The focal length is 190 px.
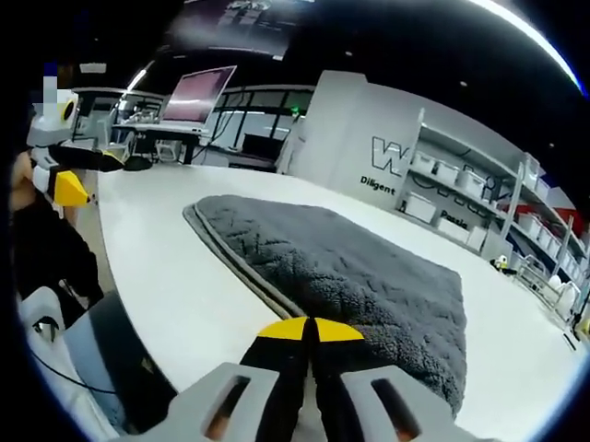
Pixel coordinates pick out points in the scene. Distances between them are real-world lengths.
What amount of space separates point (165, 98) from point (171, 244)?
20.846 ft

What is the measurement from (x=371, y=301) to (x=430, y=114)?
319.8 cm

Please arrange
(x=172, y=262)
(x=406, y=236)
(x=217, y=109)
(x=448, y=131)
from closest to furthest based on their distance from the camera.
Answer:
(x=172, y=262) < (x=406, y=236) < (x=448, y=131) < (x=217, y=109)

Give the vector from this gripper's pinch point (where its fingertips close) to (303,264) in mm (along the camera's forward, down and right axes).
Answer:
(32, -27, -14)

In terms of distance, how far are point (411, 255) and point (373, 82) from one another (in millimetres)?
3297

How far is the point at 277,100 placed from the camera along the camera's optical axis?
3555 millimetres

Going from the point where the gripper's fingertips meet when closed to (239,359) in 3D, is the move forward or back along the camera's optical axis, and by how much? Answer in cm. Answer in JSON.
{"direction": "back", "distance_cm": 4.4}

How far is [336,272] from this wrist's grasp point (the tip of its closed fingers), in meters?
0.048

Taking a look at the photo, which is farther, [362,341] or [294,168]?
[294,168]

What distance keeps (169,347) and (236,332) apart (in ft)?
0.142

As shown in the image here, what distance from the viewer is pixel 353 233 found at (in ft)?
1.040

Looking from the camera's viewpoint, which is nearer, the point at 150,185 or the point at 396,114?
the point at 150,185

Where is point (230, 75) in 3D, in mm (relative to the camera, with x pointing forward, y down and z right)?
(438, -493, -241)

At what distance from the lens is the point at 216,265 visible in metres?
0.155

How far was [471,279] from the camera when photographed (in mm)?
349

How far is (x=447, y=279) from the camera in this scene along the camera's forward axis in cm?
23.8

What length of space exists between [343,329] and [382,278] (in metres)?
0.113

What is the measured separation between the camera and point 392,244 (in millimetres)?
328

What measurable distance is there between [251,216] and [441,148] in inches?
116.56

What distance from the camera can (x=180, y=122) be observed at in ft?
1.659

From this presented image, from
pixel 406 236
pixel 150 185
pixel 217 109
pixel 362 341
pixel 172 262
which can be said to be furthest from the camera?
pixel 217 109

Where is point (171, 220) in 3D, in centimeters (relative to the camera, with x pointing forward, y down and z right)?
(19.7, -1.2, -16.4)

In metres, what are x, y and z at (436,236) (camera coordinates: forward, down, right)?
(0.880, 0.033, 0.696)

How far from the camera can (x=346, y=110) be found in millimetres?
2462

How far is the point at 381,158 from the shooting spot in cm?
255.9

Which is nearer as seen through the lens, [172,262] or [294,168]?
[172,262]

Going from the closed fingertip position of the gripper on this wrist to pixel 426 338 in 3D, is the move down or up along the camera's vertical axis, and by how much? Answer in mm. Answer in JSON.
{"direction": "down", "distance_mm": 24}
